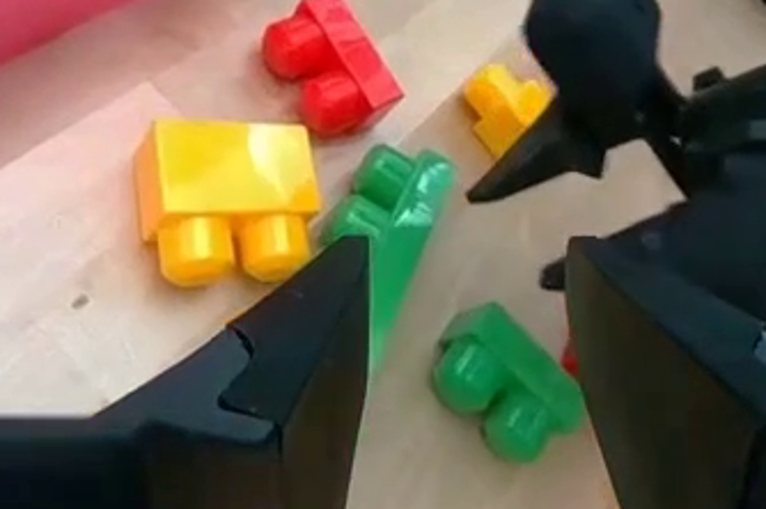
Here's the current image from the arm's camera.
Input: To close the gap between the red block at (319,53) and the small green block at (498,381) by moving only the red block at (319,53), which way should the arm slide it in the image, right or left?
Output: right
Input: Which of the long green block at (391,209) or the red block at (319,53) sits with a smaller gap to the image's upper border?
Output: the red block
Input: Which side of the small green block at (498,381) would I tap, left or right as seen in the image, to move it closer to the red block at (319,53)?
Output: right
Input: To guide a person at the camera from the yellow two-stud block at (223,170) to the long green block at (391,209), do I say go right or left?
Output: right
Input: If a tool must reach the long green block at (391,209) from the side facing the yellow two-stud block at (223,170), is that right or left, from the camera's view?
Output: left
